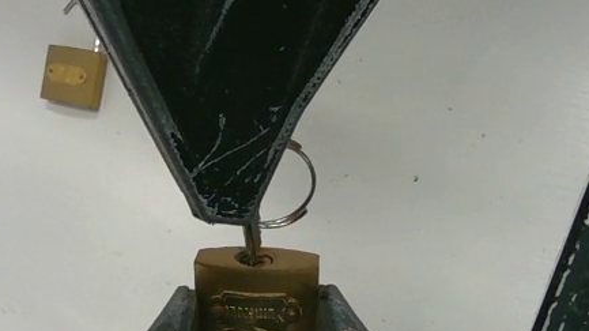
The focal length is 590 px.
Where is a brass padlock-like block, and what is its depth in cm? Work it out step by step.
Location: (74, 68)
Endpoints: (69, 105), (78, 50)
Size in pixels = √((78 - 69)² + (105 - 50)²) = 56 px
True size ≈ 5.0 cm
Depth = focal length × true size / size in pixels = 590 × 5.0 / 56 = 52.7 cm
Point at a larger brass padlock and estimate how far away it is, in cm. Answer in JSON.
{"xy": [257, 296], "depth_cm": 13.8}
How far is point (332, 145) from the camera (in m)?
0.421
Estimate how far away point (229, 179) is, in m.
0.121
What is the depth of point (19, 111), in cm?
58.2
